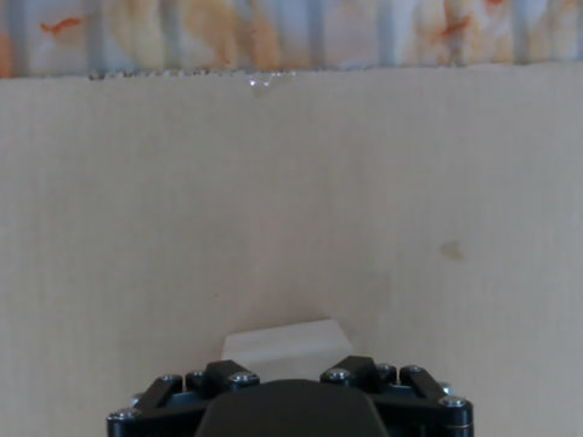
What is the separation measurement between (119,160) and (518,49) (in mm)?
237

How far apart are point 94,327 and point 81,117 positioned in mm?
113

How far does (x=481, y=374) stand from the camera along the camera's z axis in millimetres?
322

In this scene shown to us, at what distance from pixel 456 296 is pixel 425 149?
0.087 meters

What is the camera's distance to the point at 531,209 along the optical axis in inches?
12.64

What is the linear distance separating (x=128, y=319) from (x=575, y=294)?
10.19 inches

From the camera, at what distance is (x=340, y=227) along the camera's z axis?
12.19 inches

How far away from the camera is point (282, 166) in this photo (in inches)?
12.02

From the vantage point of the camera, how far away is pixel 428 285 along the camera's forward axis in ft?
1.037

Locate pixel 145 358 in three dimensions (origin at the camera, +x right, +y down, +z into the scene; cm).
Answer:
(-8.0, 7.7, 30.0)

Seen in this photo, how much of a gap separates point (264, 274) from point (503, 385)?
0.157 metres

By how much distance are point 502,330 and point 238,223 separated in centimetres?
16.7

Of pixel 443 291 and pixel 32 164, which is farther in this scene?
pixel 443 291

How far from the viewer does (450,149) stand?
1.035 feet

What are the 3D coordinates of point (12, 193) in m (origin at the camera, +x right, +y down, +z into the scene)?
(-0.147, -0.013, 0.290)

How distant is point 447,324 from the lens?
1.044ft

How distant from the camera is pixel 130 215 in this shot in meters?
0.297

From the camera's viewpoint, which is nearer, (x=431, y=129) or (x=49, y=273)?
(x=49, y=273)

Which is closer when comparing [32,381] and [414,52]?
[32,381]

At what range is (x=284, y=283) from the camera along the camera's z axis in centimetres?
30.7

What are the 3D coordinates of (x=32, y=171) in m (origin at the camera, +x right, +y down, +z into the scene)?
(-0.137, -0.025, 0.291)
